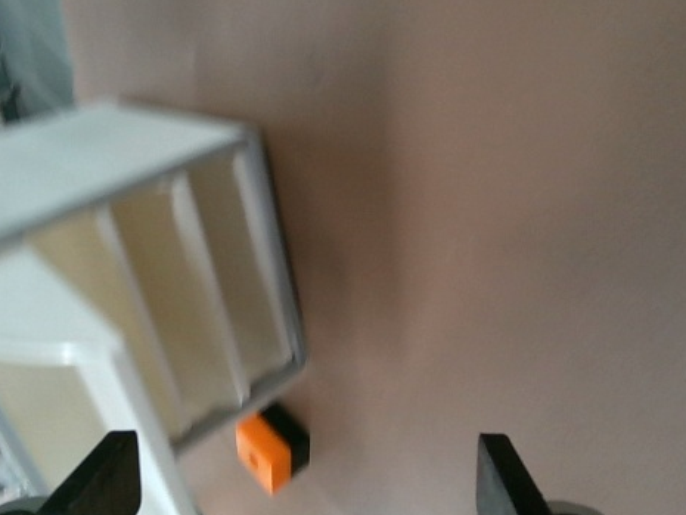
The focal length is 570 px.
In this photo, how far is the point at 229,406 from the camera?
1.994 feet

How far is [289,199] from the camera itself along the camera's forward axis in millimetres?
539

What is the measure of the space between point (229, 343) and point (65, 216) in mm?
205

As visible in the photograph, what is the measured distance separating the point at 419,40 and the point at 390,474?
17.84 inches

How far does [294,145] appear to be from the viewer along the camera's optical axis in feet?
1.63

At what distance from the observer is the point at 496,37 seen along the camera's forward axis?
313mm

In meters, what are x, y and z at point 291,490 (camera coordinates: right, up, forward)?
(-0.079, -0.355, 0.875)

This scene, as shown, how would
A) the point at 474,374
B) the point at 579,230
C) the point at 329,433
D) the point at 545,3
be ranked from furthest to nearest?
1. the point at 329,433
2. the point at 474,374
3. the point at 579,230
4. the point at 545,3

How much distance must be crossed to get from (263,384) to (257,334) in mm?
56

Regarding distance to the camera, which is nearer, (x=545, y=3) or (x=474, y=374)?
(x=545, y=3)

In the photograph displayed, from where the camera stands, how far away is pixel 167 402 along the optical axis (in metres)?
0.56

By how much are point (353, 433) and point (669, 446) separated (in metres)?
0.36

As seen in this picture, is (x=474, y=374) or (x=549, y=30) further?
(x=474, y=374)

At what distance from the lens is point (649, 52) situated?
25.9 cm

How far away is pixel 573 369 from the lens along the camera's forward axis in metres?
0.37

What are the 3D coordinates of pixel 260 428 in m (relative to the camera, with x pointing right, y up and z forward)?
(-0.109, -0.226, 0.759)

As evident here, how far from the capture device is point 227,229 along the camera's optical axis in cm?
55.7

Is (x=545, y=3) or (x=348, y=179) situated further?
(x=348, y=179)

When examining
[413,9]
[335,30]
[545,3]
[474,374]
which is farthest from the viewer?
[474,374]

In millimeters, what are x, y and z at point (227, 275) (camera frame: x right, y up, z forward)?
(-115, -18, 571)

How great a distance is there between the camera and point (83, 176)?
47.9 centimetres

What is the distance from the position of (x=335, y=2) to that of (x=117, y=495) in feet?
1.14

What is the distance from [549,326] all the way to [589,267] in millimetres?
56
